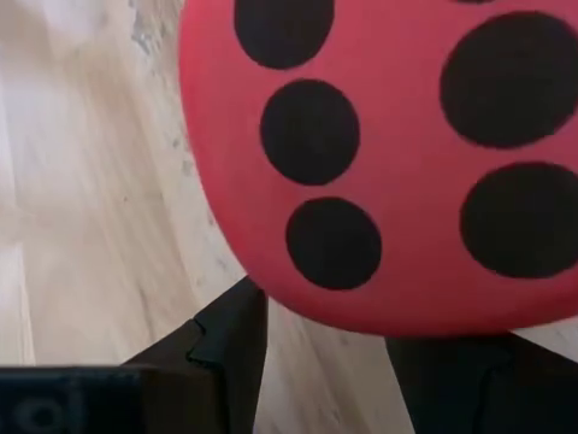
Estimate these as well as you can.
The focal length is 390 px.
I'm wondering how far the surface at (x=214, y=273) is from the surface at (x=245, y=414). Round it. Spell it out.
ten centimetres

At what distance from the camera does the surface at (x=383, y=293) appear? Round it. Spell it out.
six centimetres

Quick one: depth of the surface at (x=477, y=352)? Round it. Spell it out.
six centimetres

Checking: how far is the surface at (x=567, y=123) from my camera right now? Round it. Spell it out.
five centimetres

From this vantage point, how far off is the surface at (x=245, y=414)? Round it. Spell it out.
eight centimetres

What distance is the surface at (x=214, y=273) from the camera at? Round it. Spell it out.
eighteen centimetres

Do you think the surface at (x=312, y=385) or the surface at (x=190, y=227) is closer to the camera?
the surface at (x=312, y=385)

